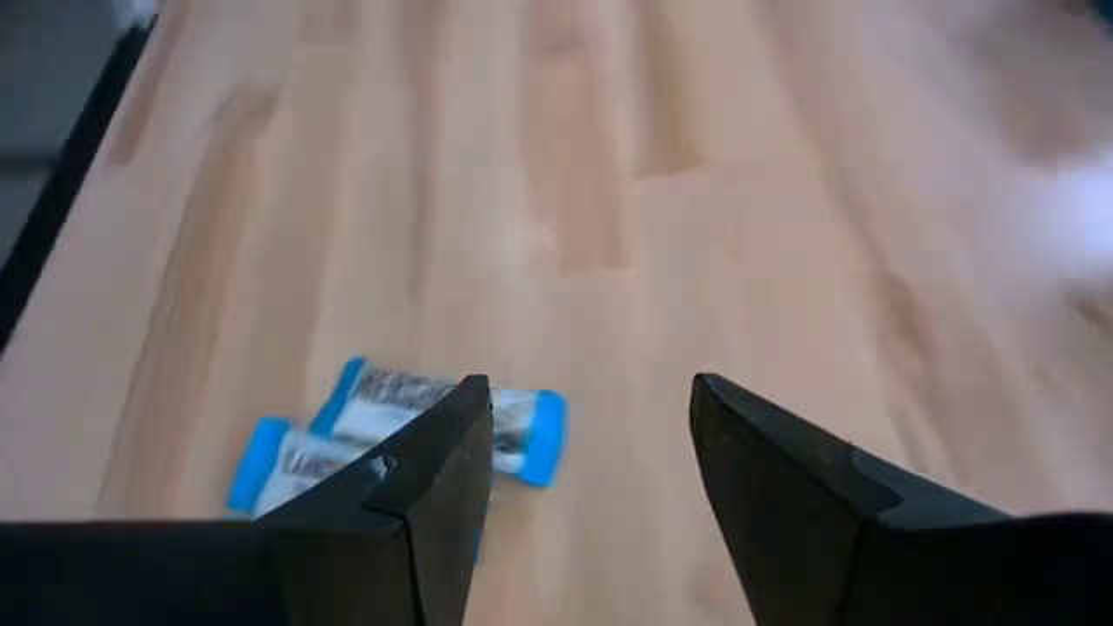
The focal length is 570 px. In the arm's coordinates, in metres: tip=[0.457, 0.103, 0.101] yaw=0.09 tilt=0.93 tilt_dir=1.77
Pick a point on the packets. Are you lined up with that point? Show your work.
Packets: at (381, 406)
Spot straight below the gripper: (629, 520)
Offset right in the picture ~ -0.088 m
Offset up in the picture ~ 0.039 m
Picture right, in the arm's axes = (cos(yaw), sin(yaw)) = (cos(0.09), sin(0.09)) = (0.996, 0.090)
Picture up, in the arm's axes = (-sin(yaw), cos(yaw)) = (-0.090, 0.996)
Move = offset right * picture right + offset up * picture up = -0.088 * (0.996, 0.090) + 0.039 * (-0.090, 0.996) = (-0.091, 0.031) m
New position = tip + move = (0.457, 0.103) + (-0.091, 0.031) = (0.366, 0.134) m
Length of the move = sqrt((-0.091)**2 + 0.031**2) = 0.096 m
Lined up (within 0.02 m)? 0.096 >= 0.02, so no
